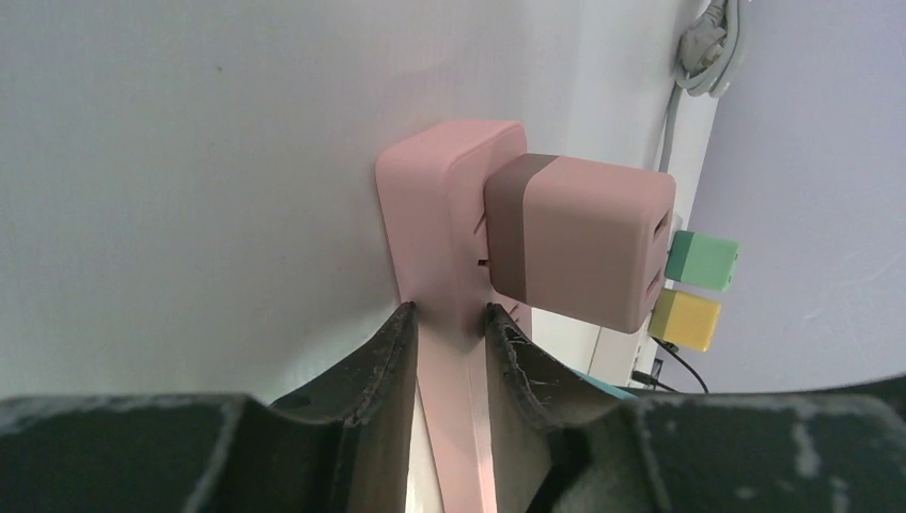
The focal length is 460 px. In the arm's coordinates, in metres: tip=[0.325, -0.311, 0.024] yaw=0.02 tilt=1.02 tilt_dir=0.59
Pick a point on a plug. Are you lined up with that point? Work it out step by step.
Plug: at (582, 241)
Spot straight below the gripper: (412, 299)
Offset right in the image ~ 0.003 m
Offset up in the image ~ 0.033 m
Image right, in the arm's axes = (cos(yaw), sin(yaw)) = (cos(0.02), sin(0.02)) = (1.000, 0.020)
Image up, in the arm's axes = (-sin(yaw), cos(yaw)) = (-0.020, 1.000)
Move = offset right * image right + offset up * image up = 0.003 * (1.000, 0.020) + 0.033 * (-0.020, 1.000) = (0.002, 0.033) m
New position = tip + move = (0.325, -0.311) + (0.002, 0.033) = (0.327, -0.278) m
Length of the move = sqrt(0.002**2 + 0.033**2) = 0.033 m
Lined up (within 0.02 m)? 0.033 >= 0.02, so no
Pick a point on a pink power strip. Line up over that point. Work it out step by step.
Pink power strip: at (437, 181)
Spot straight below the gripper: (412, 299)
Offset right in the image ~ -0.015 m, after correcting for the viewing angle (in raw pixels, the point is right of the landing spot)
Offset up in the image ~ 0.047 m
Image right, in the arm's axes = (cos(yaw), sin(yaw)) = (cos(0.02), sin(0.02)) = (1.000, 0.020)
Image up, in the arm's axes = (-sin(yaw), cos(yaw)) = (-0.020, 1.000)
Move = offset right * image right + offset up * image up = -0.015 * (1.000, 0.020) + 0.047 * (-0.020, 1.000) = (-0.016, 0.047) m
New position = tip + move = (0.325, -0.311) + (-0.016, 0.047) = (0.309, -0.264) m
Length of the move = sqrt((-0.016)**2 + 0.047**2) = 0.050 m
Lined up before the move (within 0.02 m)? 0.050 >= 0.02, so no
